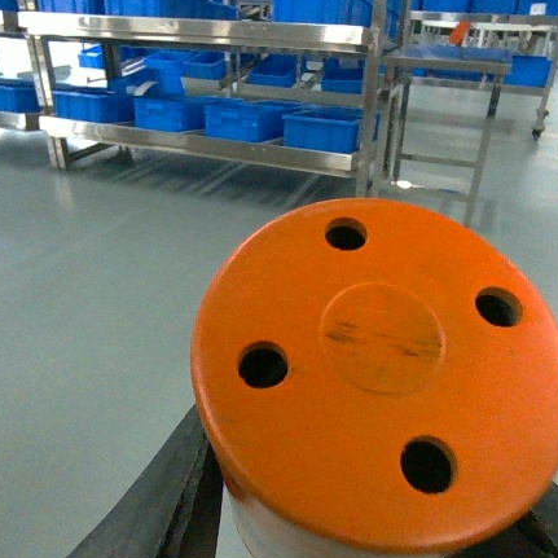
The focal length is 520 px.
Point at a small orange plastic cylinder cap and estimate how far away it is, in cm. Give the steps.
Pixel: (382, 365)
Endpoints: (325, 202), (440, 555)
Span in pixels = sqrt((440 - 325)**2 + (555 - 202)**2) = 371 px
Real span ~ 4.7 cm
Distance from the camera = focal length * real span / span in pixels = 520 * 4.7 / 371 = 6.6 cm
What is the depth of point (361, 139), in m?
2.293
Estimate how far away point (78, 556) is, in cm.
6.5
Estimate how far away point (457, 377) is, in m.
0.063
